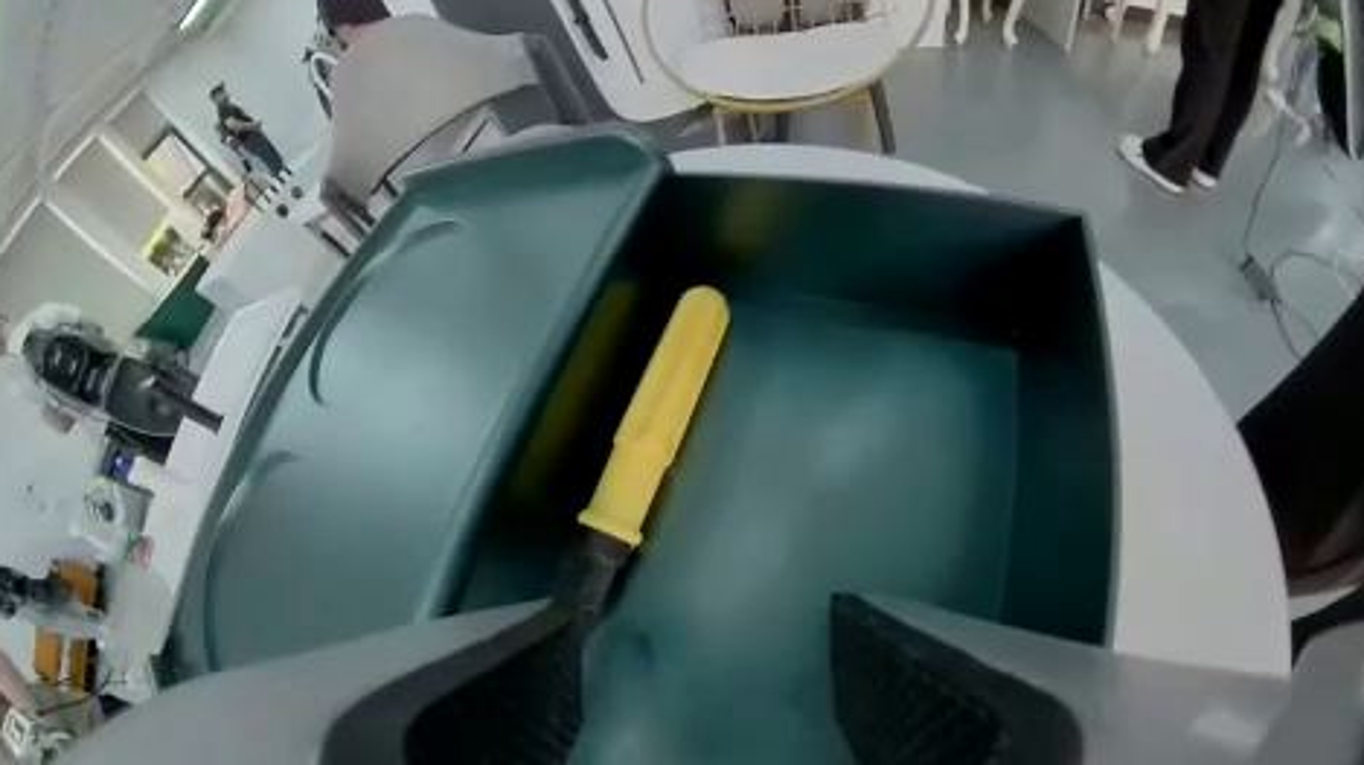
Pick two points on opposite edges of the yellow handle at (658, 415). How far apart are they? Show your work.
Physical span ≈ 9.4 cm
Edges: (605, 539), (713, 288)
Span in the image = √((713 − 605)² + (539 − 288)²) = 273 px
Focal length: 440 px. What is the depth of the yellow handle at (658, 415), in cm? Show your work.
Depth = focal length × physical span ÷ span in the image = 440 × 9.4 ÷ 273 = 15.2 cm
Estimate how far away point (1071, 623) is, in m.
0.08
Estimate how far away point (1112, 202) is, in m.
0.96
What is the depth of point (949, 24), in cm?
142.3
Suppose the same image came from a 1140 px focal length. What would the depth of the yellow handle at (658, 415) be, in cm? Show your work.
Depth = focal length × physical span ÷ span in the image = 1140 × 9.4 ÷ 273 = 39.3 cm
